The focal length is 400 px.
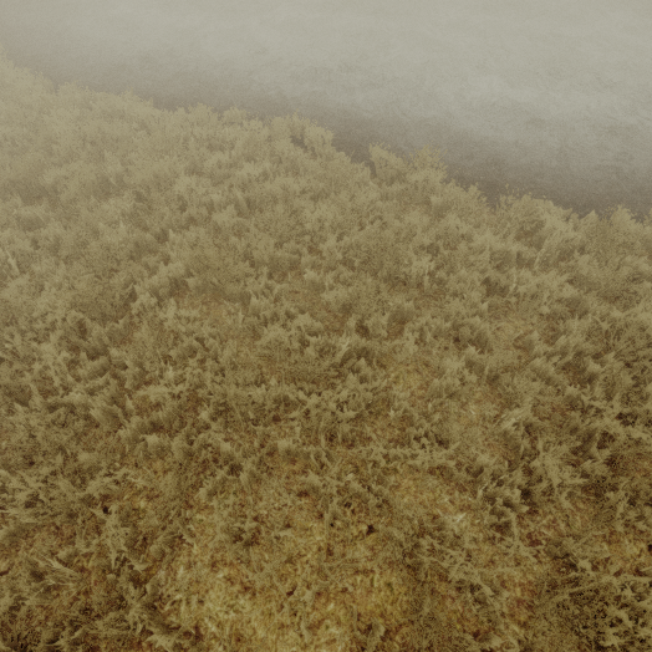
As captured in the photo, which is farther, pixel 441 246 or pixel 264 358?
pixel 441 246

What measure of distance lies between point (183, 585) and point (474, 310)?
4.17 metres

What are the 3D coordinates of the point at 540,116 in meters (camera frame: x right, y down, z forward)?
(4.51, -4.40, 8.86)

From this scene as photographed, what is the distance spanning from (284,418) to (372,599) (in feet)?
5.99

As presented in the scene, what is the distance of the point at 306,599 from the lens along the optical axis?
10.1 feet

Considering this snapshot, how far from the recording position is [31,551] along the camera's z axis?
3.36 meters

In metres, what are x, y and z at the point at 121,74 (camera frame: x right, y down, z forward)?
(-4.98, -6.09, 9.68)

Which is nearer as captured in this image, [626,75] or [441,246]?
[441,246]

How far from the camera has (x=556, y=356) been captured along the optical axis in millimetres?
4650

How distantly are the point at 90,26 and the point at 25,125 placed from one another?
676cm

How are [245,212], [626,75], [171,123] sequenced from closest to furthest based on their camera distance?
[245,212], [171,123], [626,75]

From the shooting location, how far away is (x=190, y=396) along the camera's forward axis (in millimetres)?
4374

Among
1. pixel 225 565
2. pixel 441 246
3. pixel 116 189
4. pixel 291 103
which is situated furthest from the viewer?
pixel 291 103

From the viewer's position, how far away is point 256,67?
10.1 meters

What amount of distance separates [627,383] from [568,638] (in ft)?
7.93

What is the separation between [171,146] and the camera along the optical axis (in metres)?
6.73

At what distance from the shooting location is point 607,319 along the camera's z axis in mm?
4958

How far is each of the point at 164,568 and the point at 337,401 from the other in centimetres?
218

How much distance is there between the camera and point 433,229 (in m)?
5.71

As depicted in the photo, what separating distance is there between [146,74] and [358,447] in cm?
1047

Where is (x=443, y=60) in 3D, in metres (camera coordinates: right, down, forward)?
(3.00, -6.82, 10.74)

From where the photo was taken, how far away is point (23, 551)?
132 inches

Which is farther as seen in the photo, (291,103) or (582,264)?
(291,103)
